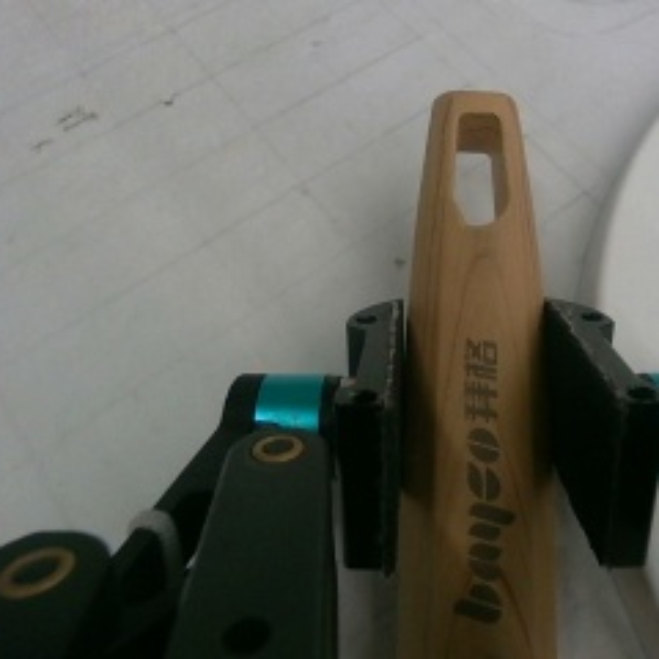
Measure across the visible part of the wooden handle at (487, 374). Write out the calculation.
Actual span ≈ 1.9 cm
Edges: (410, 374), (539, 374)
Span in pixels = 539 - 410 = 129 px
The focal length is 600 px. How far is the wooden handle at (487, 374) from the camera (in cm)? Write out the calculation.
Depth = focal length · actual span / span in pixels = 600 · 1.9 / 129 = 8.8 cm
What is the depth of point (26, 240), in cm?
12.4
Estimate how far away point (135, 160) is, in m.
0.133
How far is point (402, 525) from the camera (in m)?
0.081
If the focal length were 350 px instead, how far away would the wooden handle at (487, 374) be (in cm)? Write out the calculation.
Depth = focal length · actual span / span in pixels = 350 · 1.9 / 129 = 5.2 cm
